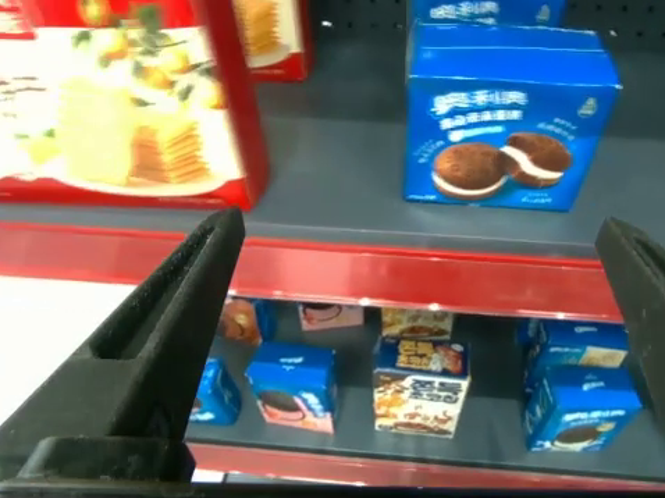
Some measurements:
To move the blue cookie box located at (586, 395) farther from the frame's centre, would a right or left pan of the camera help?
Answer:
left
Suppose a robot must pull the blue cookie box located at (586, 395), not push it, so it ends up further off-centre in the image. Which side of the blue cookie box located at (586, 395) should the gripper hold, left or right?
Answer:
right
